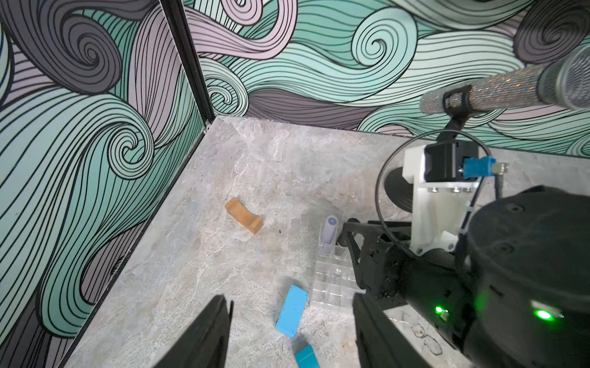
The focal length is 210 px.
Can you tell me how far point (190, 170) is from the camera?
0.478m

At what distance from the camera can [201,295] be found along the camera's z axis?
1.070 feet

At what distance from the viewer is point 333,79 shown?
0.508 meters

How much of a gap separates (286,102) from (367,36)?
0.232 m

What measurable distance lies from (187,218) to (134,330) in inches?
6.92

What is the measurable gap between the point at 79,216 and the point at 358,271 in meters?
0.407

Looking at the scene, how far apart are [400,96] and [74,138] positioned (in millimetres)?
640

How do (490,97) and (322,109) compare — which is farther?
(322,109)

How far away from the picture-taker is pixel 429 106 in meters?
0.354

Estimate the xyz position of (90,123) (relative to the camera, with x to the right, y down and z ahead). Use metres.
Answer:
(-0.304, -0.092, 0.313)

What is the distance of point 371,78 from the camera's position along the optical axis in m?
0.498

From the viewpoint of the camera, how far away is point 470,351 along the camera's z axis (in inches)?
5.50

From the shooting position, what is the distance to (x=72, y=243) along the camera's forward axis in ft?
1.008

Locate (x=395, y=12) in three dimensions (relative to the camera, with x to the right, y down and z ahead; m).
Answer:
(0.202, -0.317, 0.400)

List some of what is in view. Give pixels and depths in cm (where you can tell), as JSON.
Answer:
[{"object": "clear organizer", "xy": [335, 280]}, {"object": "blue block", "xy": [292, 310], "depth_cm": 28.9}, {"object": "pale lilac tube", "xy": [329, 229]}, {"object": "wooden arch block", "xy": [243, 215], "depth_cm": 39.5}]

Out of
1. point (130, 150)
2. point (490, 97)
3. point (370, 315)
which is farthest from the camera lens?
point (130, 150)

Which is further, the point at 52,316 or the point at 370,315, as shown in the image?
the point at 52,316

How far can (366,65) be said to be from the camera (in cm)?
47.8
